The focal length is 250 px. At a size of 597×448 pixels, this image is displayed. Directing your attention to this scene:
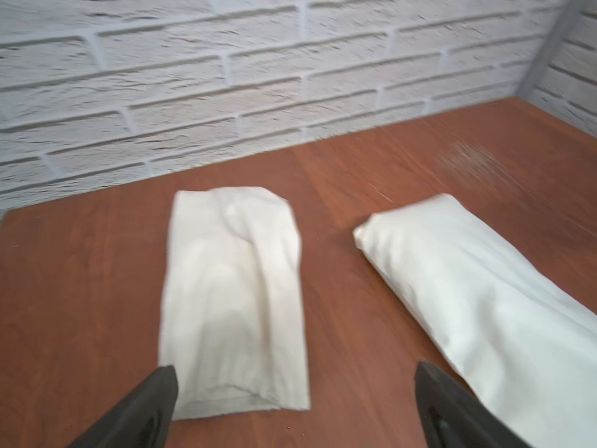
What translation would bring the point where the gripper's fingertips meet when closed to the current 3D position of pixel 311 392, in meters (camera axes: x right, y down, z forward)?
(0.014, 0.110, 0.161)

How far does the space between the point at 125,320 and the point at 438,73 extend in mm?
711

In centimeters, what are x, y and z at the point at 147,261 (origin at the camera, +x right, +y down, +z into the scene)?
(-21.9, 5.2, 36.1)

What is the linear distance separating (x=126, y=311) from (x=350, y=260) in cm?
29.9

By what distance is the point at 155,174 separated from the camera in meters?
0.495

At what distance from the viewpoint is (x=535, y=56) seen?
1.989ft

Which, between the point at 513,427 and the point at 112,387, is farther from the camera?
the point at 112,387

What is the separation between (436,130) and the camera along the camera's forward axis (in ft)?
1.820

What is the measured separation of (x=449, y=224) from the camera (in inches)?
12.37

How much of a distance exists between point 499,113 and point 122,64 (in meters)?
0.759

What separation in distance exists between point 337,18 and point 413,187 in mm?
294

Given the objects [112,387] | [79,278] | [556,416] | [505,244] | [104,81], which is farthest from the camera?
[104,81]

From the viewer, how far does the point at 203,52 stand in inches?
15.57

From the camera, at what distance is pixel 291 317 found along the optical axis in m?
0.263

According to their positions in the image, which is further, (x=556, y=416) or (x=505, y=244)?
(x=505, y=244)

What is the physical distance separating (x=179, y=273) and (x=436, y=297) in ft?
0.880

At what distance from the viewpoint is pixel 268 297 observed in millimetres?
261

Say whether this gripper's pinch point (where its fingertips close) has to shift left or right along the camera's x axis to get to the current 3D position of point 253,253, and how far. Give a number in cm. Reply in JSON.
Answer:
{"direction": "left", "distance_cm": 4.9}

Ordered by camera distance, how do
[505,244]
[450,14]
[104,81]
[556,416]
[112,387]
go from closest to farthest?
[556,416] → [112,387] → [505,244] → [104,81] → [450,14]

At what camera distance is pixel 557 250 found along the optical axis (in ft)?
1.160

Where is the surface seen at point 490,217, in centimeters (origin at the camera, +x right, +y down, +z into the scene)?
(30.1, -0.9, 39.6)

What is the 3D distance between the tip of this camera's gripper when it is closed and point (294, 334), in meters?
0.172

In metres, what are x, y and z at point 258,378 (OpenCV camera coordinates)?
(-0.037, 0.136, 0.231)

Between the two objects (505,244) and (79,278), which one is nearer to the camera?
(505,244)

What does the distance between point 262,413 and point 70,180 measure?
1.637ft

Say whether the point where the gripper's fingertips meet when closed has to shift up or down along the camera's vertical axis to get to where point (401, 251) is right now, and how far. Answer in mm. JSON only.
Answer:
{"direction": "up", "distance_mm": 22}

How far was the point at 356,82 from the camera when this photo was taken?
0.509 metres
